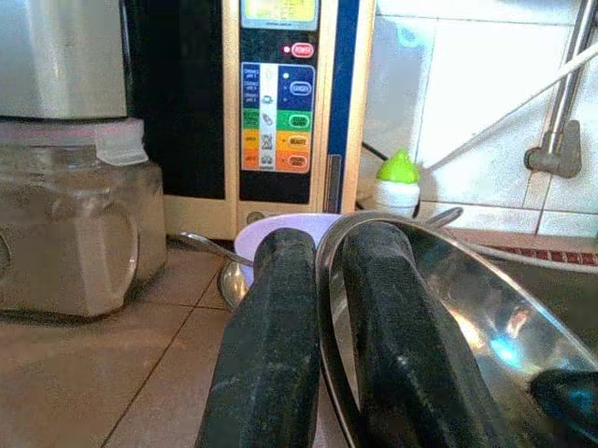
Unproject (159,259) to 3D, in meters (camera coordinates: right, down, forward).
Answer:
(-0.128, 0.034, 0.340)

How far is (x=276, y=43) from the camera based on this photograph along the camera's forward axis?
336 millimetres

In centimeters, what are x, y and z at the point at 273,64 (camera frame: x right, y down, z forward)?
(-2.6, -14.3, 34.2)

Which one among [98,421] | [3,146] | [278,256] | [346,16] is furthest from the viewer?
[346,16]

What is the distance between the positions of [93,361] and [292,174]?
0.745 ft

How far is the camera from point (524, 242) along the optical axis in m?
0.52

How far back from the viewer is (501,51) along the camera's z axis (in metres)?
0.48

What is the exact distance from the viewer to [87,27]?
0.802ft

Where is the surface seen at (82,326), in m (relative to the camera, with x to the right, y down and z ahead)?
(-0.165, 0.078, 0.282)

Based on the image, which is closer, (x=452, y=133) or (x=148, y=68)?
(x=148, y=68)

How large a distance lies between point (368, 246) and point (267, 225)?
24.4 centimetres

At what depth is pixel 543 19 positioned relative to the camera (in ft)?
1.53

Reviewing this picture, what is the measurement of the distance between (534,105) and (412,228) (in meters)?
0.44

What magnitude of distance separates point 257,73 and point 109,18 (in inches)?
4.85

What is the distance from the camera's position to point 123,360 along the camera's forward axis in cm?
25.1

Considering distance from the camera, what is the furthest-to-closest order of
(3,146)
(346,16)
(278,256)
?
(346,16) > (3,146) > (278,256)

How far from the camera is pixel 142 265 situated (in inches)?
12.17

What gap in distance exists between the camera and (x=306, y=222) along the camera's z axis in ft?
1.15

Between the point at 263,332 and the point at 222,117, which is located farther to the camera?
the point at 222,117

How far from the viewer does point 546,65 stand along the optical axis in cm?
48.3

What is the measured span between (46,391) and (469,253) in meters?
0.25

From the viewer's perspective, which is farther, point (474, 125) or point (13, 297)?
point (474, 125)

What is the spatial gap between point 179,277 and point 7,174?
0.16 metres
